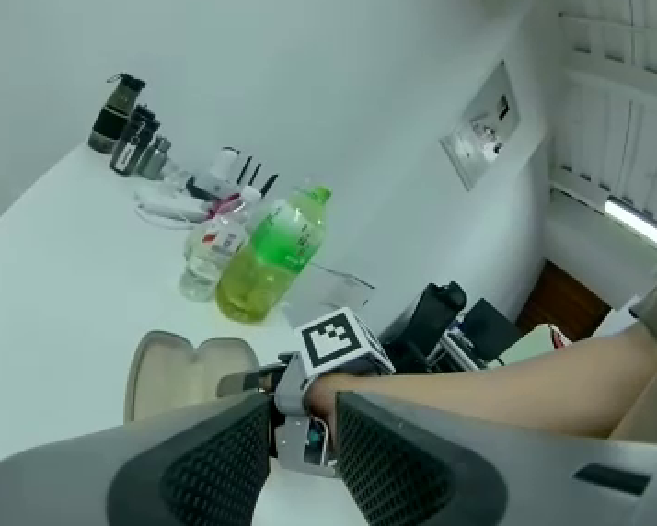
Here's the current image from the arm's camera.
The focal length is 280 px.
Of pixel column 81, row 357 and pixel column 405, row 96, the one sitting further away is pixel column 405, row 96.
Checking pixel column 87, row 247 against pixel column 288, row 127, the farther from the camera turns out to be pixel column 288, row 127.
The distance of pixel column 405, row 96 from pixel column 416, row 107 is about 0.09 metres.
